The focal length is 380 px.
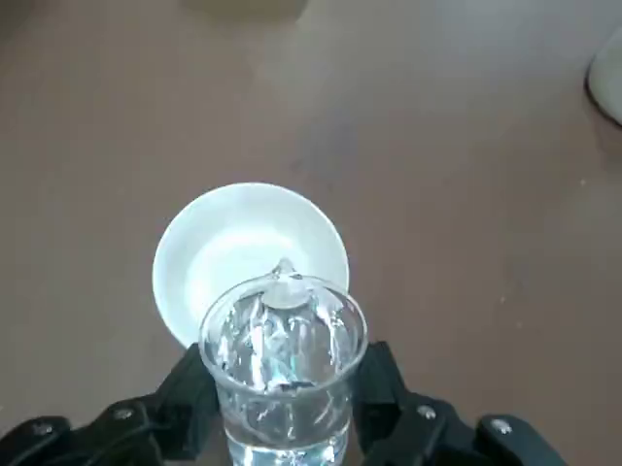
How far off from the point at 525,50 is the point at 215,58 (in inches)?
13.68

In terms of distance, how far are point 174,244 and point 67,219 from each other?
3.81 inches

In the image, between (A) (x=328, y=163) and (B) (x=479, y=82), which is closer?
(A) (x=328, y=163)

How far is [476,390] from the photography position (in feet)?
0.898

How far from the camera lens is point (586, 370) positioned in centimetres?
29.6

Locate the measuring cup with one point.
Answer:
(282, 364)

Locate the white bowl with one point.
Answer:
(243, 249)

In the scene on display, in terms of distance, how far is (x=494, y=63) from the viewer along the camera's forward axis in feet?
1.345

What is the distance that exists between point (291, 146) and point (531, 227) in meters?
0.227

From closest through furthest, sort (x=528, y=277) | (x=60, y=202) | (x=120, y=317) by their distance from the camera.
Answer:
(x=120, y=317) < (x=60, y=202) < (x=528, y=277)

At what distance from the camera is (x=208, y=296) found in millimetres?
246

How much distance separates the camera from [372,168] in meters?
0.328

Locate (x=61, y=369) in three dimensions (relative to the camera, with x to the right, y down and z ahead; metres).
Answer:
(-0.157, 0.082, 0.231)

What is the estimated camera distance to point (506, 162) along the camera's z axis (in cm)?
36.0

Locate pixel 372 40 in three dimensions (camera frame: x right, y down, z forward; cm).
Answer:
(6.1, -20.5, 38.8)

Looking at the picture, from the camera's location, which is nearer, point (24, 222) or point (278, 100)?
point (24, 222)

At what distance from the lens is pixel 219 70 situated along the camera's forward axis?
337 millimetres

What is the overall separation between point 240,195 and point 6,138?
18.9 cm

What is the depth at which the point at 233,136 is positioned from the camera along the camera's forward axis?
31.5 cm
